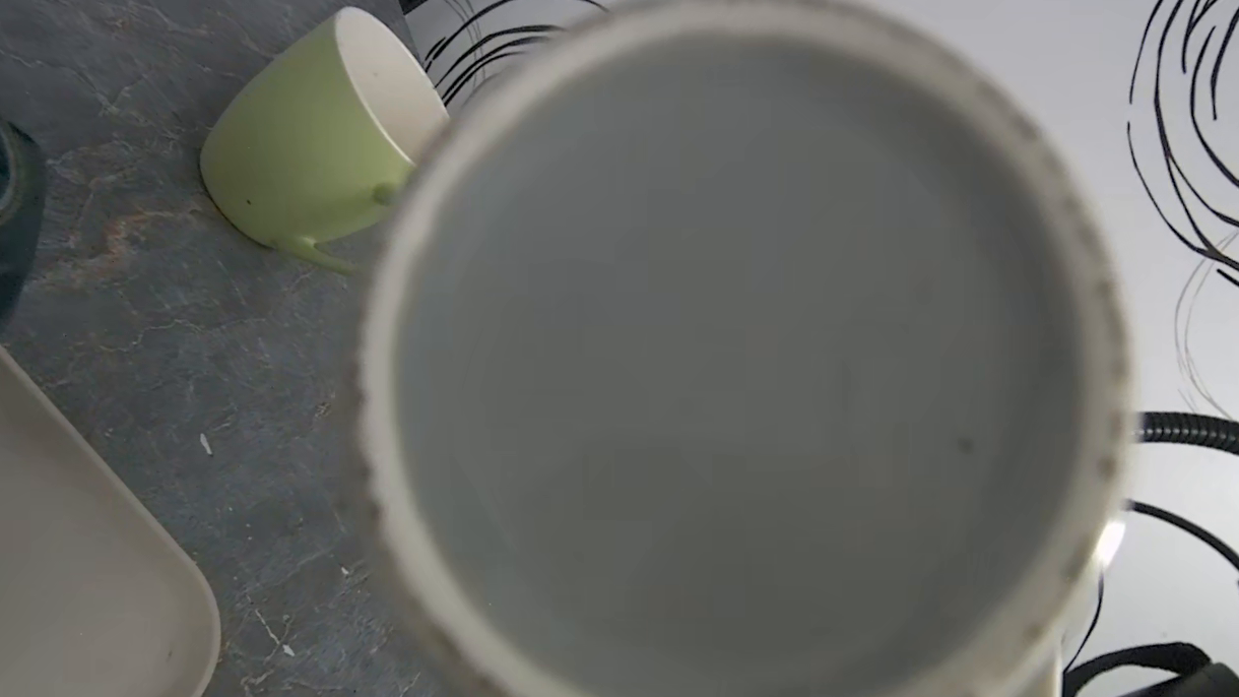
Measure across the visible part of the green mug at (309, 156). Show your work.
True span ≈ 12.1 cm
Edges: (257, 240), (389, 29)
Apparent span = √((389 − 257)² + (240 − 29)²) = 249 px
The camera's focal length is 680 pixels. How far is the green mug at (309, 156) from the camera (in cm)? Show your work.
Distance from the camera = focal length × true span ÷ apparent span = 680 × 12.1 ÷ 249 = 33.0 cm
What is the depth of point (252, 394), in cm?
32.2
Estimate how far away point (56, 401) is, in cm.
24.3
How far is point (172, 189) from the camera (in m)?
0.321
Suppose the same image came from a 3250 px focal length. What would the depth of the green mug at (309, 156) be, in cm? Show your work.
Distance from the camera = focal length × true span ÷ apparent span = 3250 × 12.1 ÷ 249 = 157.9 cm
